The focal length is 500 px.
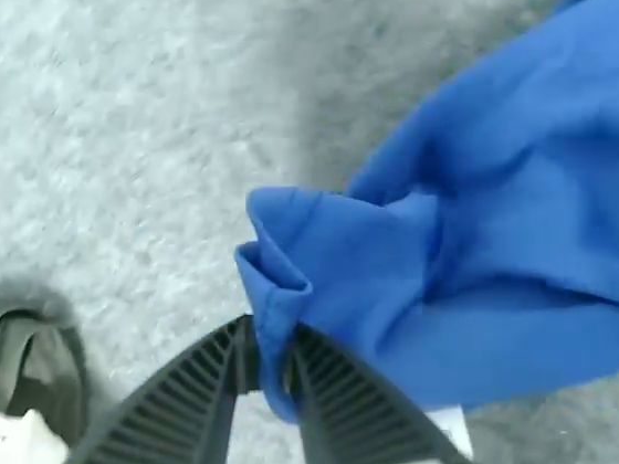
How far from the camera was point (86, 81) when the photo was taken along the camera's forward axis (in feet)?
0.760

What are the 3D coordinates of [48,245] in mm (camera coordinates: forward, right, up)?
(242, -128, -7)

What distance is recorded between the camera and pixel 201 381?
0.339 feet

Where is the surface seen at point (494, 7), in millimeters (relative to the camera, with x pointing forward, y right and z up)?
(215, 77, 94)

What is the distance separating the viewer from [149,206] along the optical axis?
23.6 centimetres

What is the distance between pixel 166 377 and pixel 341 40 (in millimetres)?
170

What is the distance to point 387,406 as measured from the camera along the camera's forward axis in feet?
0.311

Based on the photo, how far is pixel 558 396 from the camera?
0.230 m

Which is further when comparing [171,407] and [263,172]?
[263,172]

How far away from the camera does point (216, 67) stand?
226 mm

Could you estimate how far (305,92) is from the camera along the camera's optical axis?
8.84 inches

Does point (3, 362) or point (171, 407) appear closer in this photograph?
point (171, 407)

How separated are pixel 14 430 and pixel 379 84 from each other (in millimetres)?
224

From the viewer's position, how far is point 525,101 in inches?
7.14

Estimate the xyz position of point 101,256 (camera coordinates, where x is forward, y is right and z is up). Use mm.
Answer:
(240, -101, -12)

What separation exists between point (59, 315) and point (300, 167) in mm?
140

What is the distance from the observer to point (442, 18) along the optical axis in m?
0.217

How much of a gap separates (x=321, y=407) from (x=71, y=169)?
0.629ft

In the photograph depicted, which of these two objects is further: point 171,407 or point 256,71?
point 256,71

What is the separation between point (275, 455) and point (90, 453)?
0.181 meters

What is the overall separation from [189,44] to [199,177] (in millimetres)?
59
